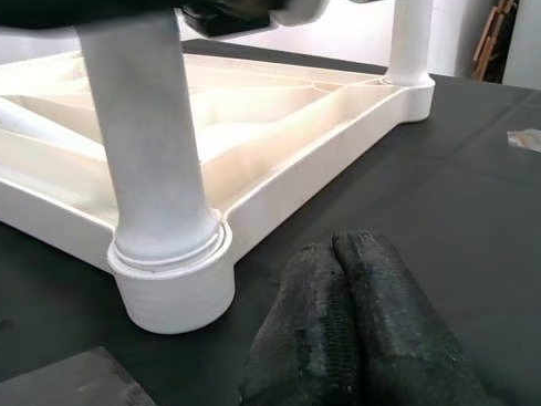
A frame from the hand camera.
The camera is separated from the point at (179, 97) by 184 mm.
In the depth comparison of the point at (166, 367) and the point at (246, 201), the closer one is the point at (166, 367).
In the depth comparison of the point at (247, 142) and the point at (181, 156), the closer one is the point at (181, 156).
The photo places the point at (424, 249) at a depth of 276 mm.
